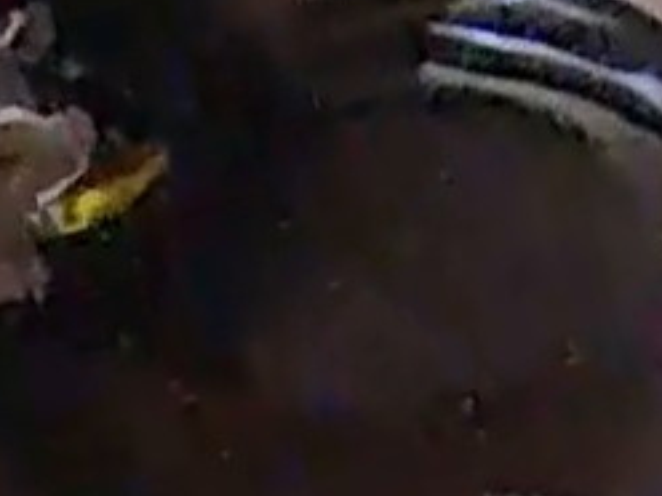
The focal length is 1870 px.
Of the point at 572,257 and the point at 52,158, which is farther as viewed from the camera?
the point at 572,257

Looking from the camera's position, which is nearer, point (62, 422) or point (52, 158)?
point (52, 158)

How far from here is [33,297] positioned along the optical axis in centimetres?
115.0

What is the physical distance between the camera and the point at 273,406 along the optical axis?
1239 millimetres

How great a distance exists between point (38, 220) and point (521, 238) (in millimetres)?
338

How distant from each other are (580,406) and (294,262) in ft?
0.705

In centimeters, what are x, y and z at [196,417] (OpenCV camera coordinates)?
(-8.9, 11.2, 123.5)

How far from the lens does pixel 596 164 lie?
124.1 centimetres

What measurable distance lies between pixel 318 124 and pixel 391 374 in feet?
0.591

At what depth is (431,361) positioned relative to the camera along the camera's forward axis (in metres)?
1.251

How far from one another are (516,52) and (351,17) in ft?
0.390

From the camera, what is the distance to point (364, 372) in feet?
4.087

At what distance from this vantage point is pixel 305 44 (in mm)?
1163

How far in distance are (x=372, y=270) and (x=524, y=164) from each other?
120 mm

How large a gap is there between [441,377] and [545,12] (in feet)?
0.822

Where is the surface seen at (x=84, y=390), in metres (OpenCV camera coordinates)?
(-0.160, 0.093, 1.207)

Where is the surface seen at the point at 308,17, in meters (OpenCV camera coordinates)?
(-0.014, -0.142, 1.155)

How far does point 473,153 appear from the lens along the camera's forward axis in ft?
3.991

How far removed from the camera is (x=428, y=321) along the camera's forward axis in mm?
1247

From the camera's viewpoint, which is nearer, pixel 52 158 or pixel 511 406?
pixel 52 158

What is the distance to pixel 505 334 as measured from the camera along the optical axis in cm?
125.7
